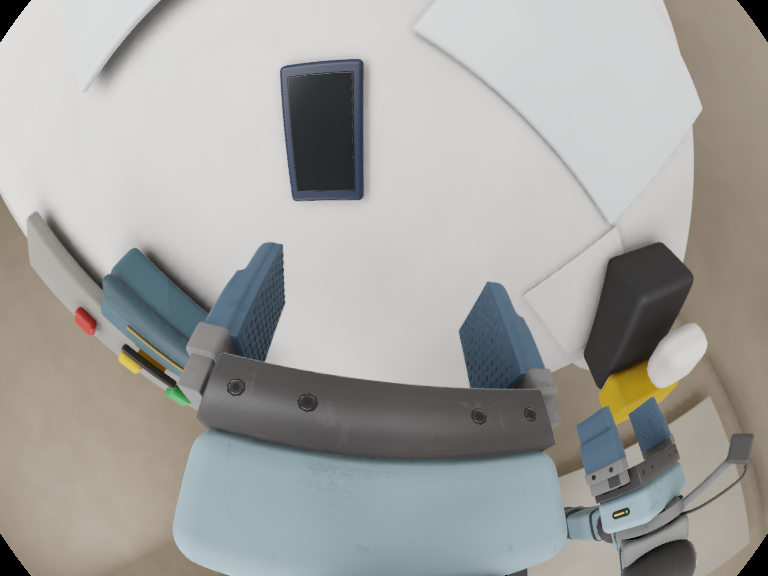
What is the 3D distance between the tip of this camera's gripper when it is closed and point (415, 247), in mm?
167

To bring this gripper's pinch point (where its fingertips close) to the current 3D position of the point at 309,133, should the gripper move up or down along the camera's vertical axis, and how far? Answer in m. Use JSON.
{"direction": "up", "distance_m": 0.132}

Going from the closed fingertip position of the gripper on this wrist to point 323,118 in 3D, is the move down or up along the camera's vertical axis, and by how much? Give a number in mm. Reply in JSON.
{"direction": "up", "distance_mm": 141}

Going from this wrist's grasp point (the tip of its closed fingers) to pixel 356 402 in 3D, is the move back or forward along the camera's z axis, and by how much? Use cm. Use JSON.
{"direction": "back", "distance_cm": 7.1}

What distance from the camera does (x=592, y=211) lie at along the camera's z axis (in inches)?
9.64

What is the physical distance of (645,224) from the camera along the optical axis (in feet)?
0.803

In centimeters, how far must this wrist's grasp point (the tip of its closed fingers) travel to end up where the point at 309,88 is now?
17.7

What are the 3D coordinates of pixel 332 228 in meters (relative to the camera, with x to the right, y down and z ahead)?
(-0.053, -0.061, 0.274)

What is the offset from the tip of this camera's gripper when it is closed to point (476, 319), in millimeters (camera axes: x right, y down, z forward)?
(46, 13, -3)

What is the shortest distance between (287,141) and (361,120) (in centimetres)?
6.6

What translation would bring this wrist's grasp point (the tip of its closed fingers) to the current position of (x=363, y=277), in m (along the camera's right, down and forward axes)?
(-0.023, -0.014, 0.184)

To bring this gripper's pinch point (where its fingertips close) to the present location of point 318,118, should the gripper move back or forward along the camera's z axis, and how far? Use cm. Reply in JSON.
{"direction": "forward", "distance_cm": 6.0}

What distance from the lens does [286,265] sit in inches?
12.01

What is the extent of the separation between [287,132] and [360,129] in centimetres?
6.3

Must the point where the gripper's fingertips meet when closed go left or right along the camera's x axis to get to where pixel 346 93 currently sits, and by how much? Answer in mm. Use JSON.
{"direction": "left", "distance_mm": 29}

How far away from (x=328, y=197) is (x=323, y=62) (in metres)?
0.123

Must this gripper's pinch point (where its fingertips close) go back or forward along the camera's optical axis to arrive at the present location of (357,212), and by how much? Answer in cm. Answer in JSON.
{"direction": "forward", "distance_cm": 13.1}

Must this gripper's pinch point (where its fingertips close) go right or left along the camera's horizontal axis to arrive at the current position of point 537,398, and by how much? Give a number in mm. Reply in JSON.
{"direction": "right", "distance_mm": 48}

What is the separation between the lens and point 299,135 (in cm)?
20.1

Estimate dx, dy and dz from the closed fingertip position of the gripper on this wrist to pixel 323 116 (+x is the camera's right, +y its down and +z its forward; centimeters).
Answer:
(-4.8, -14.2, 5.9)
